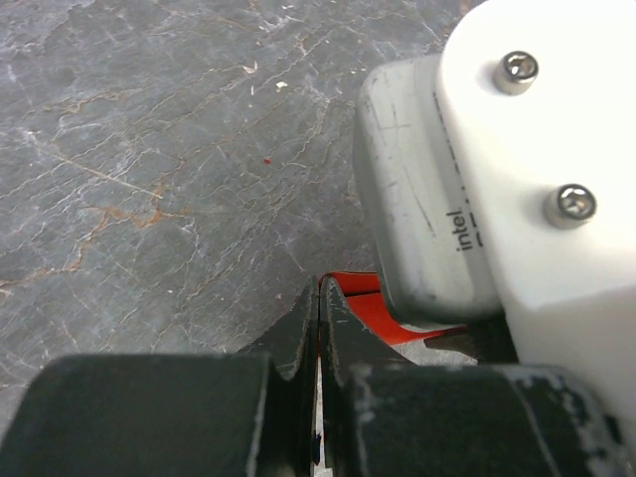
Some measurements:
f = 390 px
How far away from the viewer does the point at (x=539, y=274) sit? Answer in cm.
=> I'd estimate 4.6 centimetres.
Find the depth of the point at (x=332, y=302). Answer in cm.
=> Looks like 11.8 centimetres.
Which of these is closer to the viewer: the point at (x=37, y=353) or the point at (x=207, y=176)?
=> The point at (x=37, y=353) is nearer.
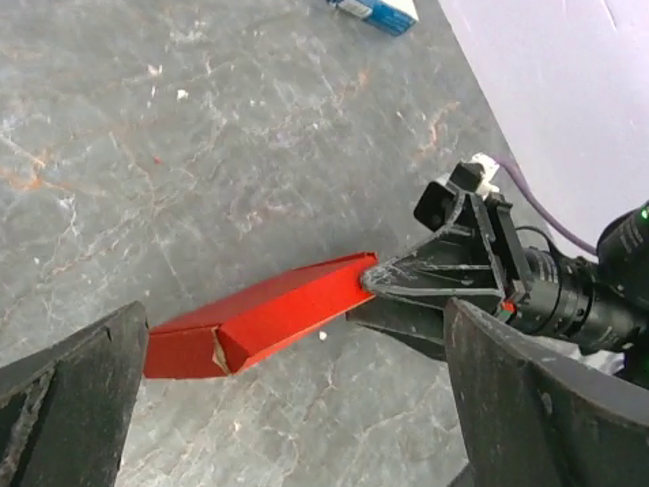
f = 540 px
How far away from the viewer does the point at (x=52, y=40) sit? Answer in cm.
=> I'd estimate 32.7 centimetres.
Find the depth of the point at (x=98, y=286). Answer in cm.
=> Looks like 29.3 centimetres.
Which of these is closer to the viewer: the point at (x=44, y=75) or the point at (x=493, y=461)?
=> The point at (x=493, y=461) is nearer.
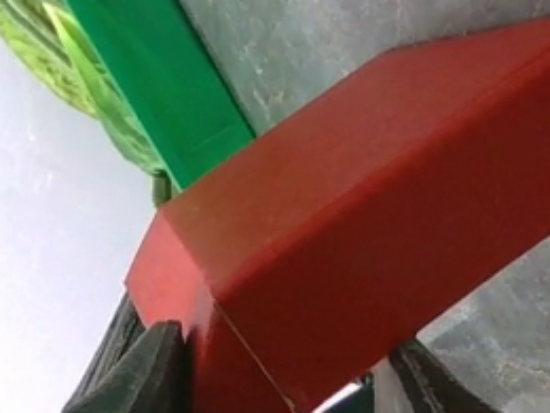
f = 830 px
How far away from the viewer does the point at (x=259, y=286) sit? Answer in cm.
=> I'd estimate 12.6 centimetres.
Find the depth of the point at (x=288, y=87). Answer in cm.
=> Looks like 38.8 centimetres.
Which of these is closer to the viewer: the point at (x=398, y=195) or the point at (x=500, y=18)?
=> The point at (x=398, y=195) is nearer.
